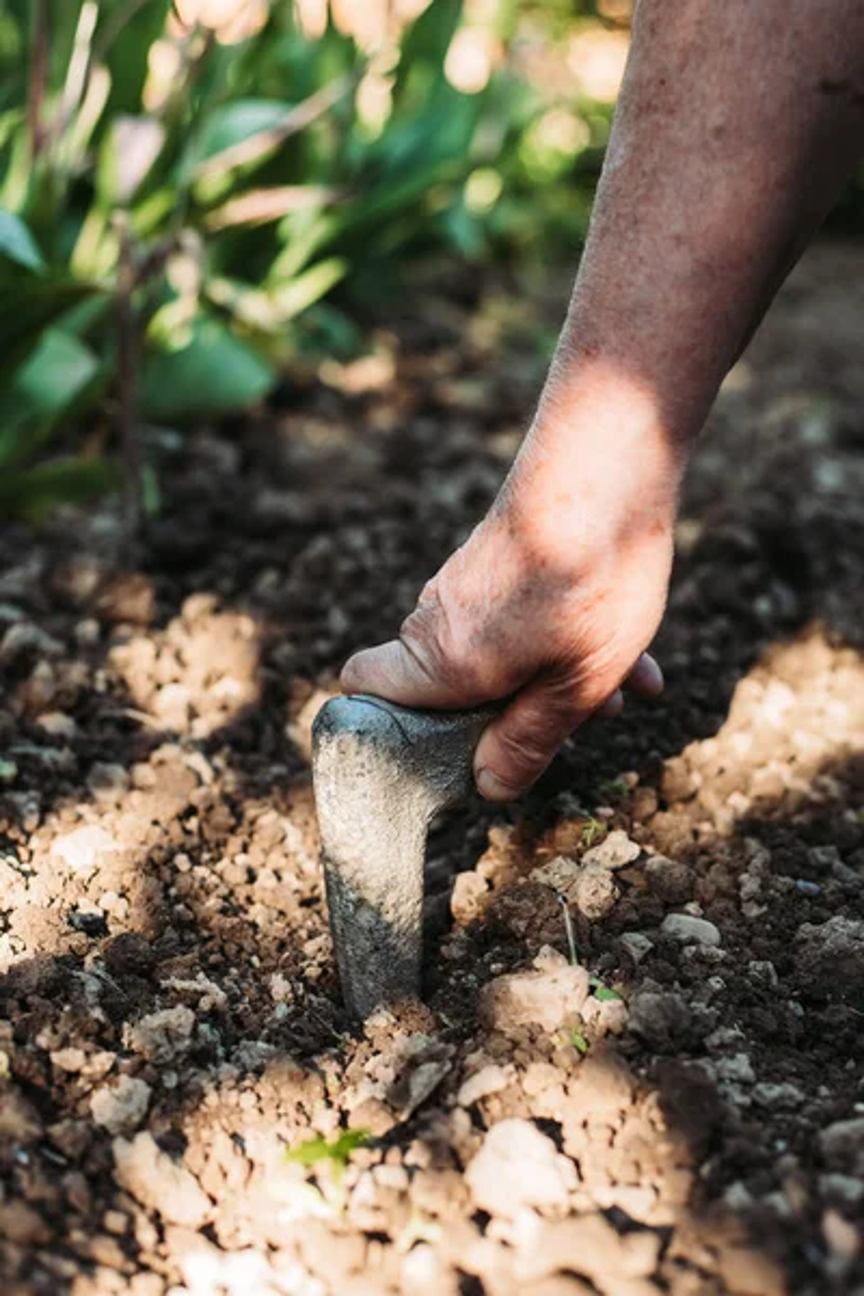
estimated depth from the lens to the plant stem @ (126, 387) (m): 1.304
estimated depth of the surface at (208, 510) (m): 1.430
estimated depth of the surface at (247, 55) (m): 1.575
